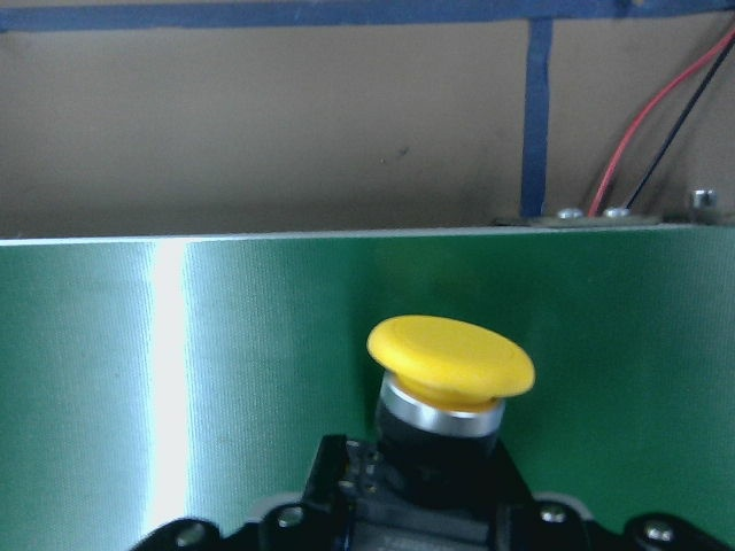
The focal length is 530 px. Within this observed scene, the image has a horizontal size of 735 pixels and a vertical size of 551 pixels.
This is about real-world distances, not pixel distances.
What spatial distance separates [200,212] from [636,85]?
19.4 centimetres

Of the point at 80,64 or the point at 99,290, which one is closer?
the point at 99,290

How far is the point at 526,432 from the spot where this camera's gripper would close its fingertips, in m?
0.041

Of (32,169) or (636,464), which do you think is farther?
(32,169)

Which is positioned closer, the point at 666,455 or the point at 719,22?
the point at 666,455

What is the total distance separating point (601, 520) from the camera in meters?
0.173

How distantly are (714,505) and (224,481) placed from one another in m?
0.160

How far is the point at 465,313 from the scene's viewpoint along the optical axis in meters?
0.167

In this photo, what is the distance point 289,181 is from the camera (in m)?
0.234

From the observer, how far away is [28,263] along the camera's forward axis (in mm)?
170

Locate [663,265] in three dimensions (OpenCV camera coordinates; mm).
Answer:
(89, -3, 162)

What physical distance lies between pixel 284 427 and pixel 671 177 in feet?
0.616

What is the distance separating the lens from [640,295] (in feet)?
0.537

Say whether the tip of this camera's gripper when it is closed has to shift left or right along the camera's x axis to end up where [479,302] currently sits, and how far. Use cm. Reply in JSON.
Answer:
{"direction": "right", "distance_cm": 2.2}

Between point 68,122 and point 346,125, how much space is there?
0.123 meters

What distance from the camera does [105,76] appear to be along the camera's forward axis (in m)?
0.231

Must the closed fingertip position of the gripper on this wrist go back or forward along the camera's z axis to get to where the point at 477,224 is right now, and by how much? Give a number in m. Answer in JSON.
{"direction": "forward", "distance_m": 0.072}

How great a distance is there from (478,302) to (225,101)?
0.142 metres

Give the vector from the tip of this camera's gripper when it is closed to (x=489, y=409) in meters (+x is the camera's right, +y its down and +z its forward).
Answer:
(0.018, -0.024, -0.026)

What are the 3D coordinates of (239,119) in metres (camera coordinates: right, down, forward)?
(-0.056, -0.067, 0.231)

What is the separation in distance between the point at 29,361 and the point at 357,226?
5.20 inches

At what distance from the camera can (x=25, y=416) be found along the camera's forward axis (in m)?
0.178

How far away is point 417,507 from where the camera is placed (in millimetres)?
128

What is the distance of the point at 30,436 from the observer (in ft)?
0.586

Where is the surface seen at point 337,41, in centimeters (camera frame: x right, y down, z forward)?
(-1.4, -9.9, 22.6)
